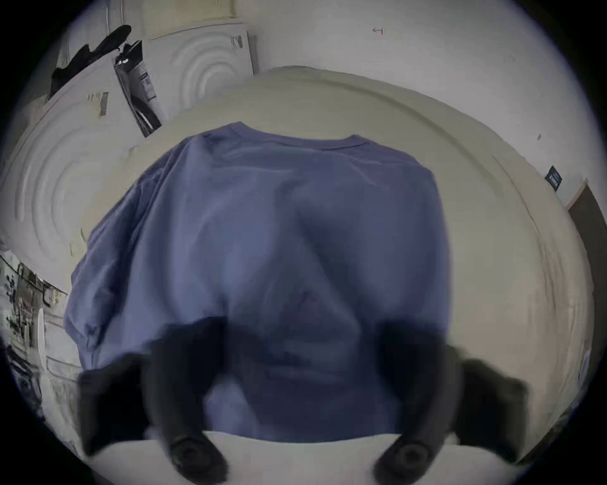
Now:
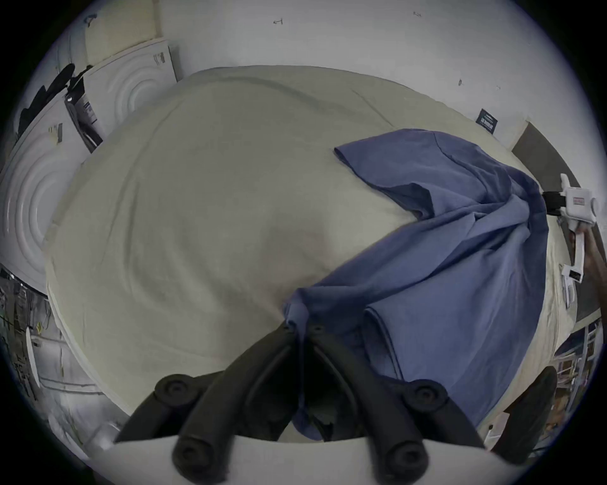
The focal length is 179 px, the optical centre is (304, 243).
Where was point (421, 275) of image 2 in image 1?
out of view
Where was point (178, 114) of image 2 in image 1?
[314, 123]
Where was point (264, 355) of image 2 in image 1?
on the gripper
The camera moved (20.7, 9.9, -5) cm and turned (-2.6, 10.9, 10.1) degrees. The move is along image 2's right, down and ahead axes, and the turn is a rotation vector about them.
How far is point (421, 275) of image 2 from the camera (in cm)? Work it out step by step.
Match in image 1: out of view, so can't triangulate
Depth by eye ≈ 13.1 cm
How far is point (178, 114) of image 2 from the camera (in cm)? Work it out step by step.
Match in image 1: (314, 123)
Lens distortion: too large to triangulate
Depth by eye ≈ 24.7 cm
